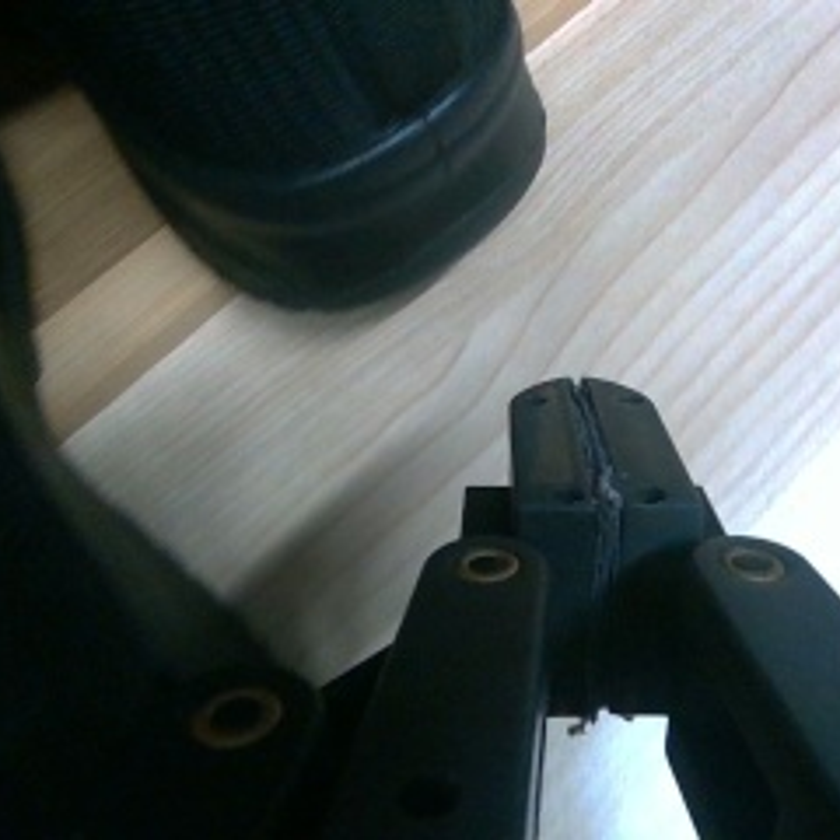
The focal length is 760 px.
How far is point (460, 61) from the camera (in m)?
0.13
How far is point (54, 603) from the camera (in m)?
0.14
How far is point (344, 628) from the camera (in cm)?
16.1
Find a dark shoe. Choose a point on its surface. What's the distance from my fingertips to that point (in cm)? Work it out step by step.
Where the fingertips would meet: pixel (568, 471), depth ~ 11.4 cm
Dark shoe: pixel (327, 124), depth ~ 12.9 cm
Ahead = object depth - fingertip depth = 12.9 - 11.4 = 1.5 cm
Right of the fingertips ~ -4.0 cm
Down from the fingertips ~ -5.8 cm
Total distance = sqrt(ahead**2 + right**2 + down**2) = sqrt(1.5**2 + (-4.0)**2 + (-5.8)**2) = 7.2 cm
